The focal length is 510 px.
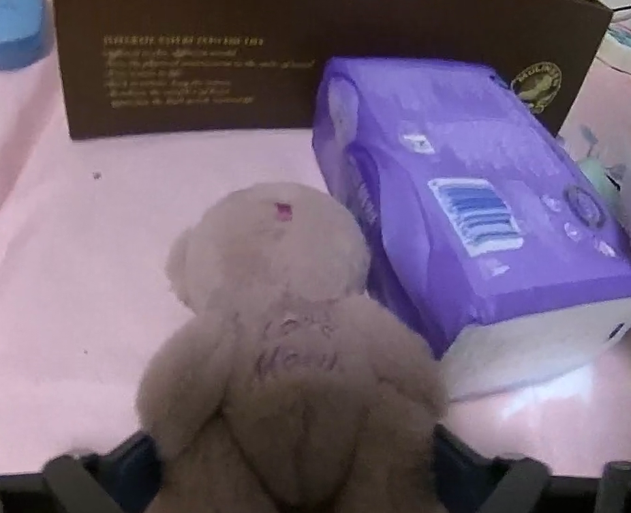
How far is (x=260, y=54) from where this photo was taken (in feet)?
0.754

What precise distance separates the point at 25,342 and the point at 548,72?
31.3 cm

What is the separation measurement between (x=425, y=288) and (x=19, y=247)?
170 millimetres

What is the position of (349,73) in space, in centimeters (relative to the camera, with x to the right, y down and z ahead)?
(1.5, -8.2, 21.7)

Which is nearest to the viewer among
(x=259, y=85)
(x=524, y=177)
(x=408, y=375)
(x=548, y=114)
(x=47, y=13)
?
(x=408, y=375)

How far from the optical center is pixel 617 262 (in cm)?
16.2

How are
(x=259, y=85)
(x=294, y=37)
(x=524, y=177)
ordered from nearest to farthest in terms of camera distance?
(x=524, y=177) → (x=294, y=37) → (x=259, y=85)

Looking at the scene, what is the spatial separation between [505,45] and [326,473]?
0.794 feet

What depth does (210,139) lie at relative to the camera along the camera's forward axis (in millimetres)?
260

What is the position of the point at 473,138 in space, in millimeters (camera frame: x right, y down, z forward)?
(65, -49, 199)

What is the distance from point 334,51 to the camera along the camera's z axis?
0.236 metres

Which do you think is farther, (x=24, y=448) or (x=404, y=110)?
(x=404, y=110)

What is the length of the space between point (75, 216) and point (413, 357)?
160mm

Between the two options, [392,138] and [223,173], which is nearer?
[392,138]

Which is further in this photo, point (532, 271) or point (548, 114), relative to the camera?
point (548, 114)

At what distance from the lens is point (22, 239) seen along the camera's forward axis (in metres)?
0.199

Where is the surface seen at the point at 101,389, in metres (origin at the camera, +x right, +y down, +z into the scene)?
(-0.074, 0.045, 0.160)

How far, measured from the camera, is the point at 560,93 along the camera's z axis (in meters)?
0.296

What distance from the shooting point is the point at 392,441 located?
122 mm

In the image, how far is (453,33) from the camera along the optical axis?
23.8 cm

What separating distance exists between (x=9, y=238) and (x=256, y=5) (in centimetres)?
15.2

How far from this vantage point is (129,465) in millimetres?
99

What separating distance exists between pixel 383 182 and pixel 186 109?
123 millimetres
